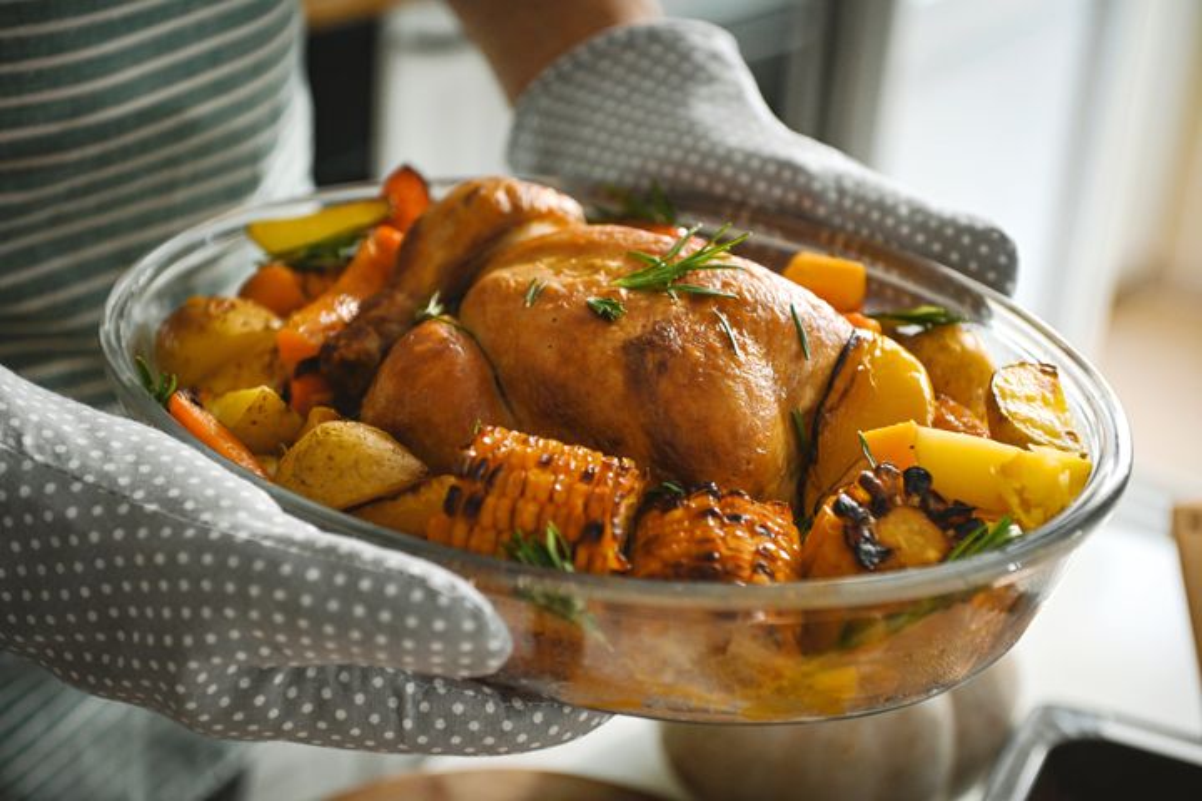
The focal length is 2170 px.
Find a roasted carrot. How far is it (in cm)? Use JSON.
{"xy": [339, 297], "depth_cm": 79.6}
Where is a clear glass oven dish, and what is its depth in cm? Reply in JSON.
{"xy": [710, 623], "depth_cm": 62.9}
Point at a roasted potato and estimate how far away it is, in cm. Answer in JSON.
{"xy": [865, 408], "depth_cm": 71.2}
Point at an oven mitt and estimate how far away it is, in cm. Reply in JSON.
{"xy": [720, 146], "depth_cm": 87.8}
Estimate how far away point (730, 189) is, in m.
0.87
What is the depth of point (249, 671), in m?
0.66
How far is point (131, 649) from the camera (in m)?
0.66
